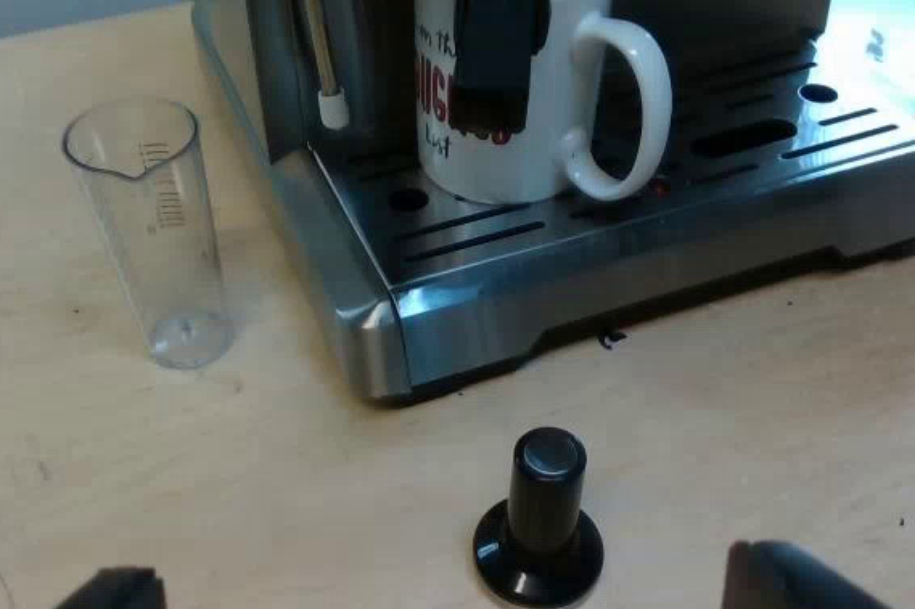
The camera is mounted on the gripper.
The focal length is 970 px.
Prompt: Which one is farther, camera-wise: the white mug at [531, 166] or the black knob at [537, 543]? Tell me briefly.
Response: I'd go with the white mug.

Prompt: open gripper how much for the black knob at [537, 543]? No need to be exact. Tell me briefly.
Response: About 42 millimetres, judging by the image.

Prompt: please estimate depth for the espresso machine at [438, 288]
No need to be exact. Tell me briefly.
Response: The camera is 404 millimetres from the espresso machine at [438, 288].

